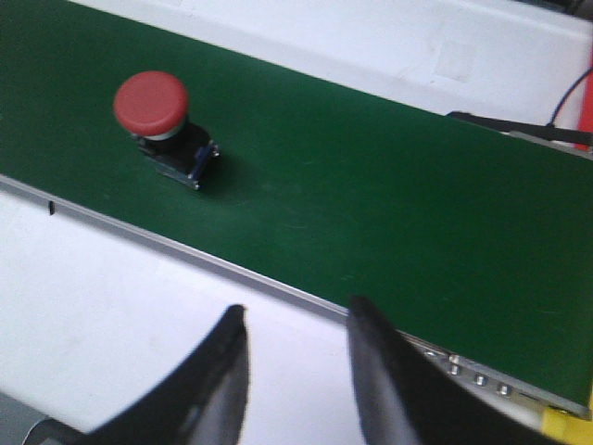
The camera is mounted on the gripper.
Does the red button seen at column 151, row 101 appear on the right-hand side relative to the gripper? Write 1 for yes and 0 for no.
0
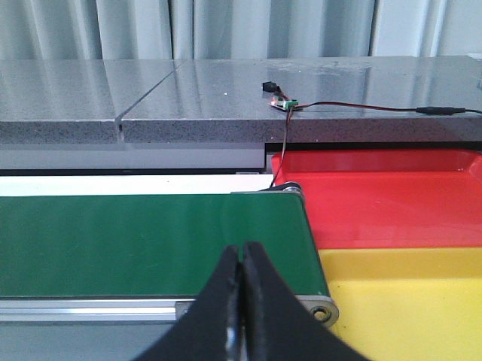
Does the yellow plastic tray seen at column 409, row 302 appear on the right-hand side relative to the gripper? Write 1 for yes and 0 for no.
1
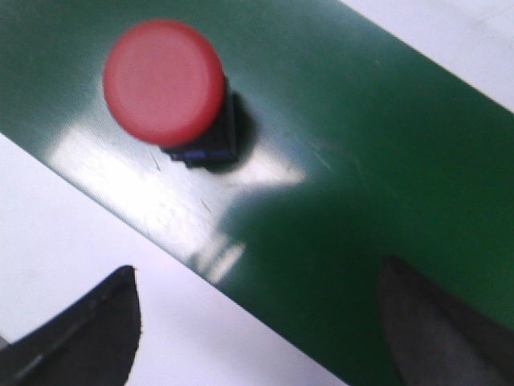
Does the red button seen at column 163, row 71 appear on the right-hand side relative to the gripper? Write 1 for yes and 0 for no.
0
